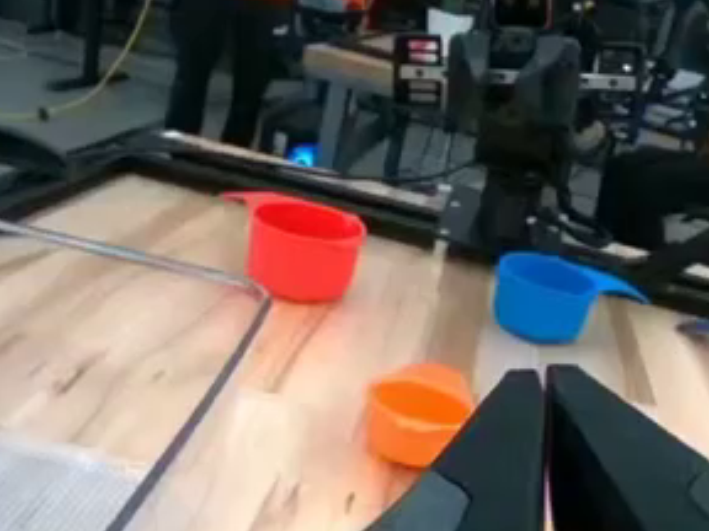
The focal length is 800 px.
**Question:** For this photo, is point (409, 463) or point (564, 185) closer to the camera?
**Answer:** point (409, 463)

**Question:** What depth would a depth sensor at the camera report for point (20, 382), in mm?
**Answer:** 440 mm

**Question:** Distance of point (513, 301) from the lens, in mm?
**Answer:** 605 mm

**Question:** For this image, determine the depth of point (11, 207). Give it in mm.
**Answer:** 634 mm

**Question:** For the log: distance between point (439, 333) and point (409, 463), in mm?
**Answer:** 180 mm

**Question:** Can you see whether point (500, 426) or point (439, 333) is farther from the camera?
**Answer:** point (439, 333)

**Question:** distance from point (11, 207) to point (500, 426), in mm?
**Answer:** 616 mm

